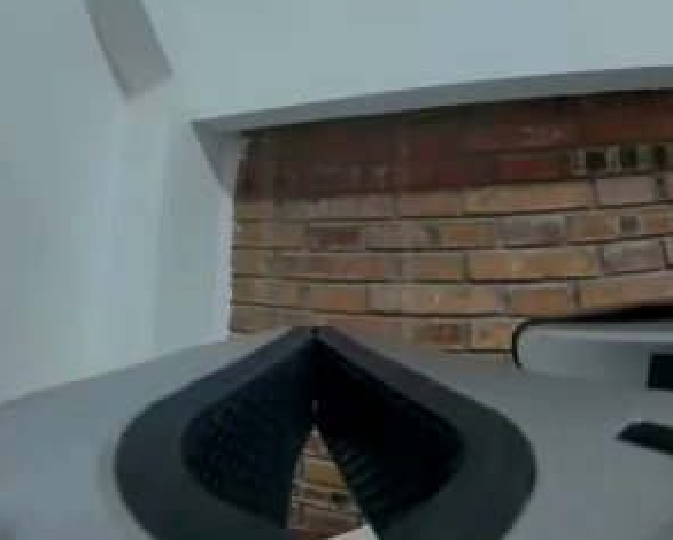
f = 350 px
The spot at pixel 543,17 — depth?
Approx. 0.400 metres
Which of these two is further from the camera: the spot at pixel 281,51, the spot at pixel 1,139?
The spot at pixel 281,51
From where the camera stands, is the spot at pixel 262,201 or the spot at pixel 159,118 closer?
The spot at pixel 159,118
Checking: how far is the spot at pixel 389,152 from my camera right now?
Approx. 0.634 metres
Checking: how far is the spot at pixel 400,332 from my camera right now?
Approx. 0.648 metres
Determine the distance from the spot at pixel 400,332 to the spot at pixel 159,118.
Approx. 0.595 metres
